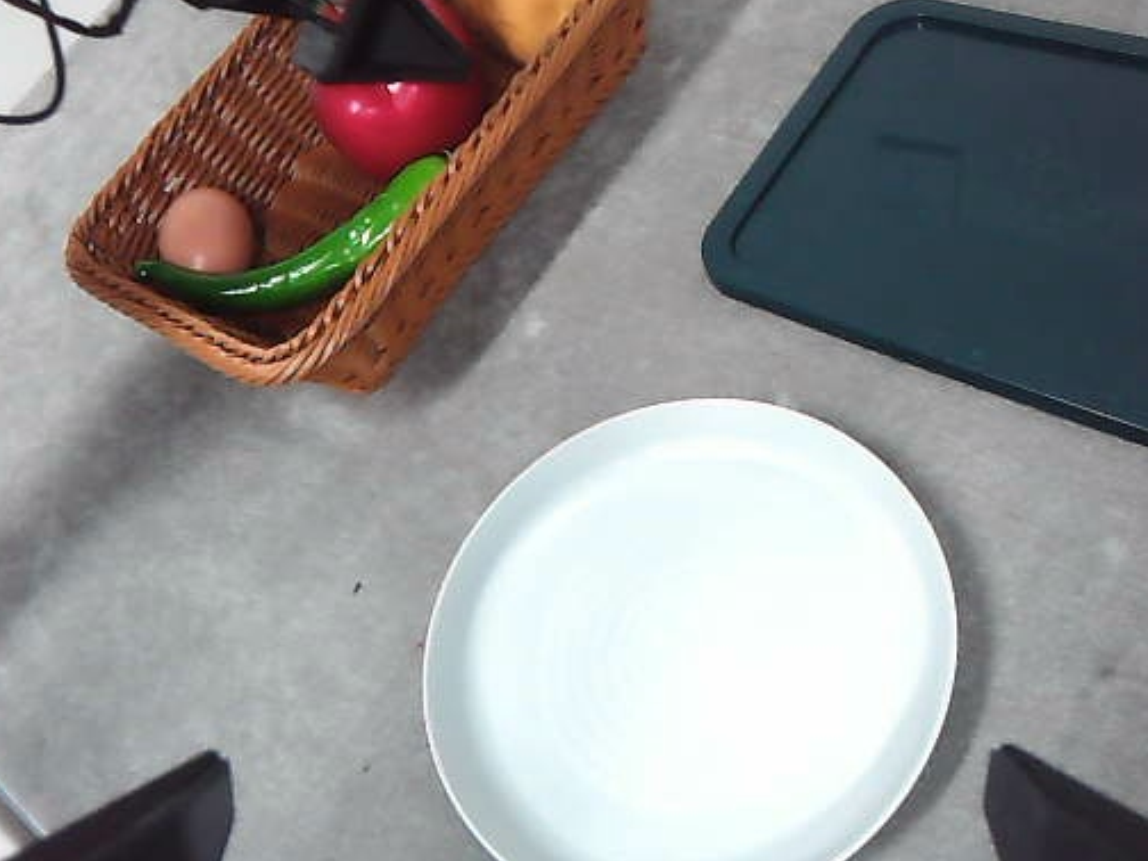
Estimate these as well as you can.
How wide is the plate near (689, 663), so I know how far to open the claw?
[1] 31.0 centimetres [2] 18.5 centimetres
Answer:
[2]
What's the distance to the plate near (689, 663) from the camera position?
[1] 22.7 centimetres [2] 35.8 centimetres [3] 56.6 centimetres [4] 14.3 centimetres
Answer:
[2]
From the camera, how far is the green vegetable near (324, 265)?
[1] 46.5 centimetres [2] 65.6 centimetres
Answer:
[1]
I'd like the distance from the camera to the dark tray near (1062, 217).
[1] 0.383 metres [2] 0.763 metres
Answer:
[1]
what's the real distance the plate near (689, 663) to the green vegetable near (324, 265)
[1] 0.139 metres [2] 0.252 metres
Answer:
[2]
